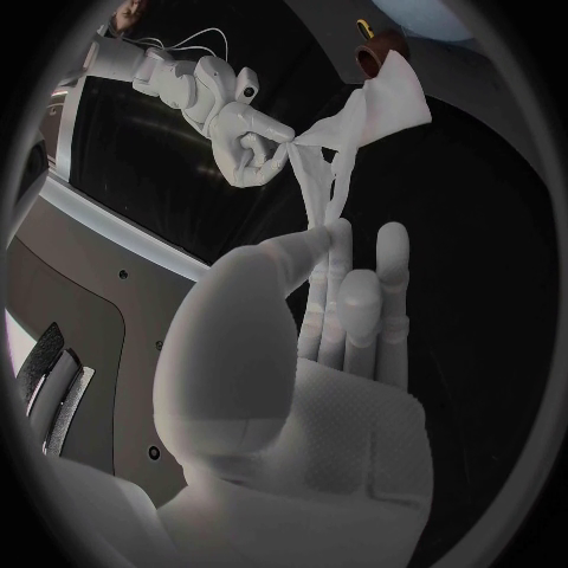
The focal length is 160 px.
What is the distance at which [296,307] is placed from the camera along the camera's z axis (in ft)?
2.469

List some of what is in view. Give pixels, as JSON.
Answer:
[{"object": "mask", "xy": [343, 142]}]

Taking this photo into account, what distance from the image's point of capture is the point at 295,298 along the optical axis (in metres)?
0.773
